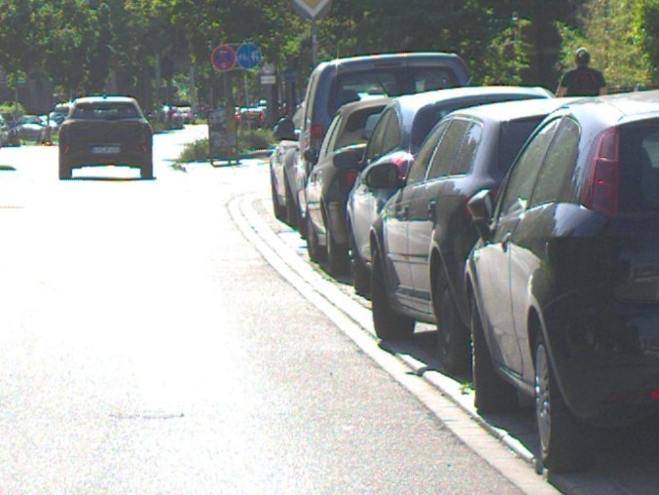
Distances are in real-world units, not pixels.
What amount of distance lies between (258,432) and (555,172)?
186 cm

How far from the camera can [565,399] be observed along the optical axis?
44.0 ft

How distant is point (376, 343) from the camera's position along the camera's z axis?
21036 millimetres

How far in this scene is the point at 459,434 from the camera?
15.5 m

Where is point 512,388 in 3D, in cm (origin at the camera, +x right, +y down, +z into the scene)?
(84, 64, 1552)

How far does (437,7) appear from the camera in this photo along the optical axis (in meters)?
79.5

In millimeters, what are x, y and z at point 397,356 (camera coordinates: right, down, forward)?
(407, 642, 20069)

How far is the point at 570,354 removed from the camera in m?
13.3

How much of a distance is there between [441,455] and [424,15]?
6491 centimetres

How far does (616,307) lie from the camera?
12769mm

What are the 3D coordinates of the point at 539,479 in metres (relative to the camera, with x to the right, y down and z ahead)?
(0.86, 0.95, 13.82)

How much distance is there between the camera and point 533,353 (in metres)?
14.5

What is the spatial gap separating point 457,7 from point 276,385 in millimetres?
61699

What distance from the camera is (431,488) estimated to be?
13345 millimetres

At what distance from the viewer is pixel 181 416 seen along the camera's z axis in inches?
634
